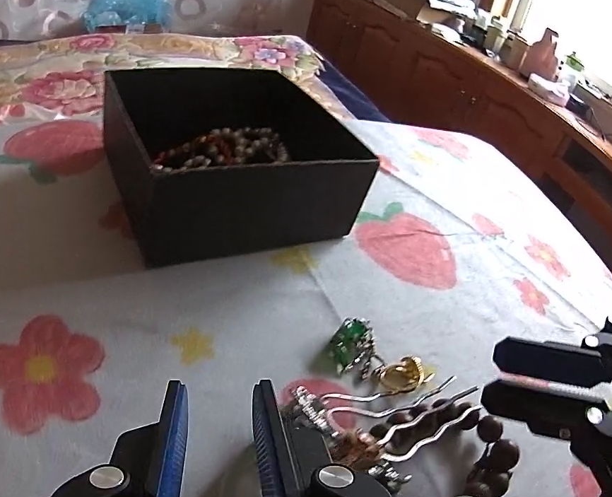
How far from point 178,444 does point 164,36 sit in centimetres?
140.8

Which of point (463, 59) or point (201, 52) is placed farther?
point (463, 59)

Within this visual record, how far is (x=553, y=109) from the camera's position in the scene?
1.19 m

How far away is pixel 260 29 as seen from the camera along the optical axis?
2.05m

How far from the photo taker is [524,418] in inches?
5.83

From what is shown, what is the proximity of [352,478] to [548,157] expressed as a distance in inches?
56.82

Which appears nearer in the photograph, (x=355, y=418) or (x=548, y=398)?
(x=548, y=398)

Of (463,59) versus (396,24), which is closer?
(463,59)

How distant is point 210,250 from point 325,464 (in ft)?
0.49

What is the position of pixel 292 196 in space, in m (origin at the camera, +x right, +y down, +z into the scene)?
(-0.007, -0.026, 0.217)

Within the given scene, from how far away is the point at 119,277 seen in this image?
194 mm

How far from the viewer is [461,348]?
0.23 meters

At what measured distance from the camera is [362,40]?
1874mm

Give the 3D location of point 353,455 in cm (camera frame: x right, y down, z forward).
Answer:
(2.0, 7.5, 14.8)

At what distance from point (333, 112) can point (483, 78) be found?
0.66m

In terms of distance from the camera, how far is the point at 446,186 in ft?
1.22

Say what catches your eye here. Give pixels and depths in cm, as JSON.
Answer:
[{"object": "black box", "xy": [244, 173], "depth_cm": 19.0}, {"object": "strawberry-print bedspread", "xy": [53, 300], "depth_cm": 17.2}]

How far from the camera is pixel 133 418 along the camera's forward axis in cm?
14.7
